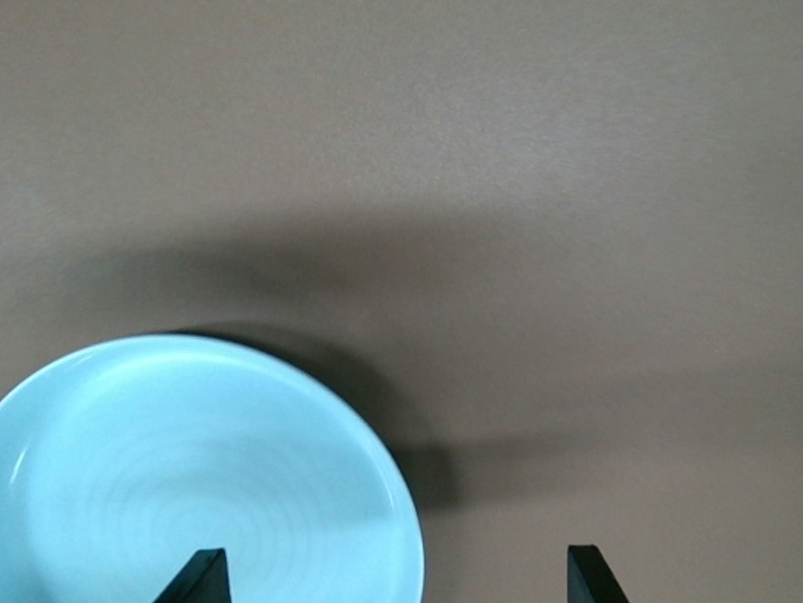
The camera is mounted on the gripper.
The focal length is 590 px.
**Question:** Where is the plate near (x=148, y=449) left-right relative to the gripper fingers, and how far? Use cm. No need to be exact. Format: JSON Positive means right.
**Answer:** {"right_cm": -11}

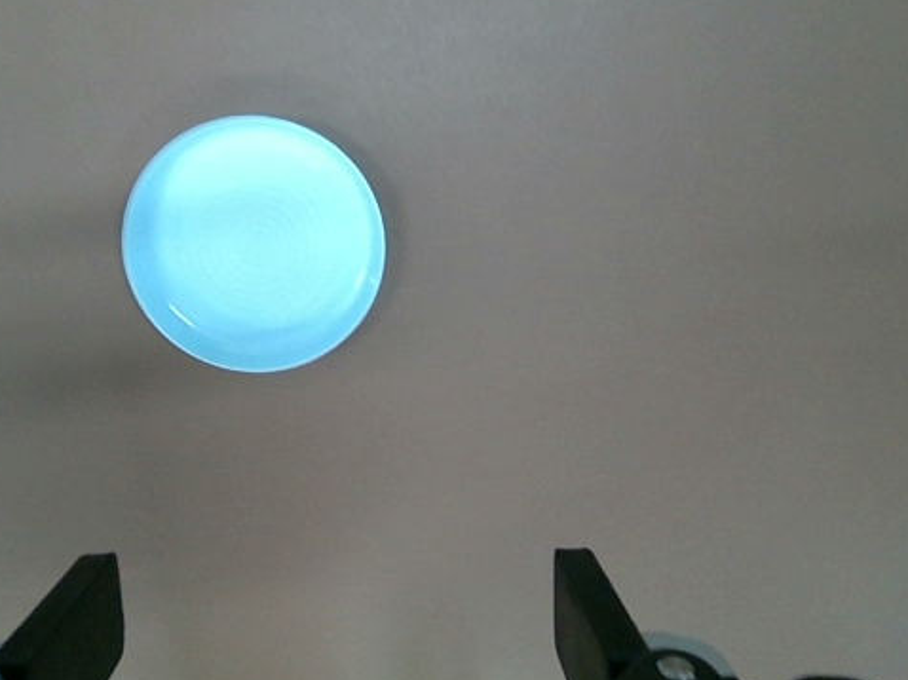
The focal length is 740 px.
**Question:** Where is the plate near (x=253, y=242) left-right relative to the gripper fingers, and how far? Use cm. No need to be exact. Format: JSON Use signs: + is right.
**Answer:** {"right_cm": -8}

